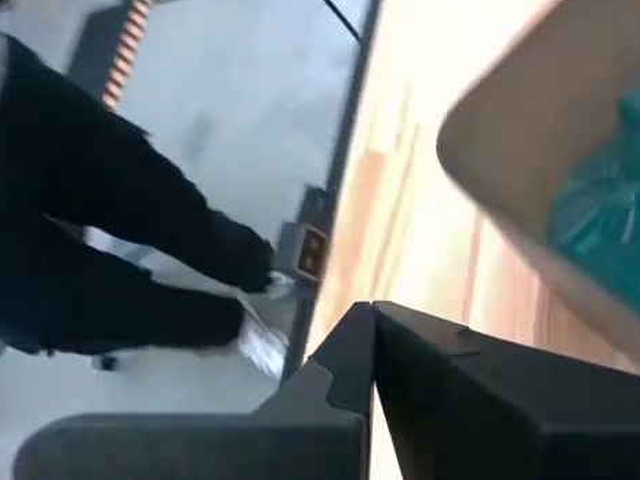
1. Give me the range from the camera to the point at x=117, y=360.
1.59 m.
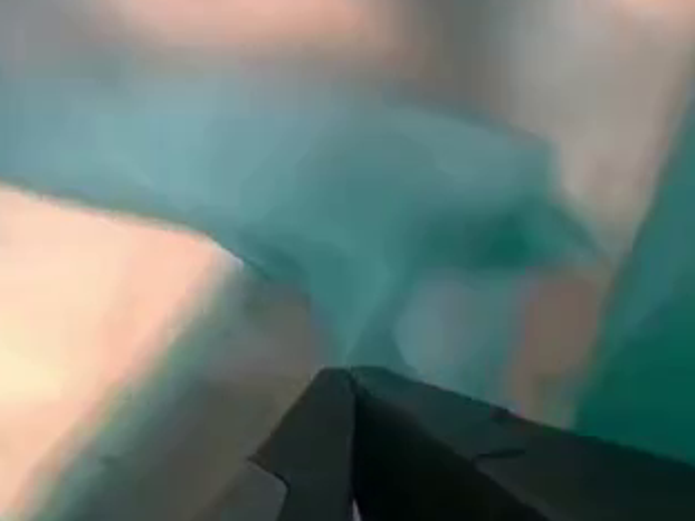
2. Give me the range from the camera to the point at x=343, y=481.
0.07 m.
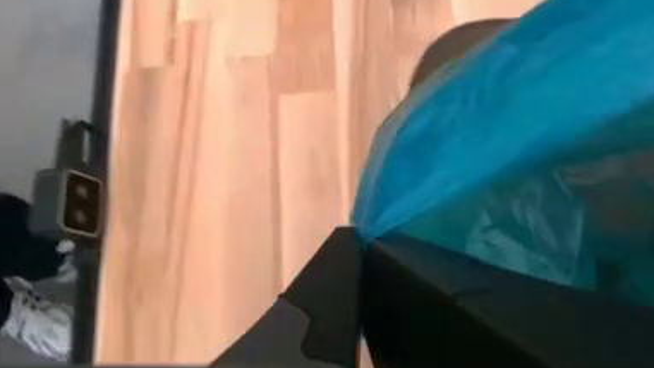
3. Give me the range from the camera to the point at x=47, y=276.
1.19 m.
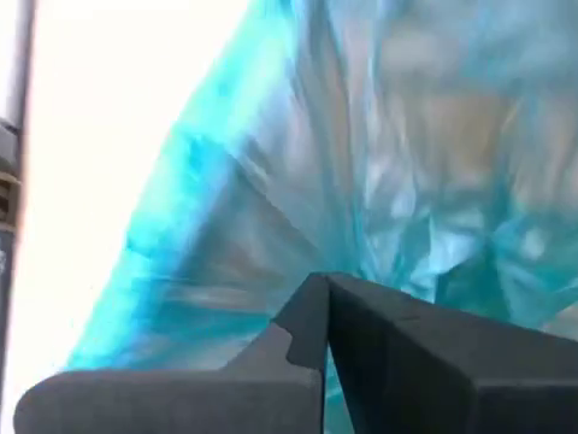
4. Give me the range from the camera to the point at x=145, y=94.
0.33 m.
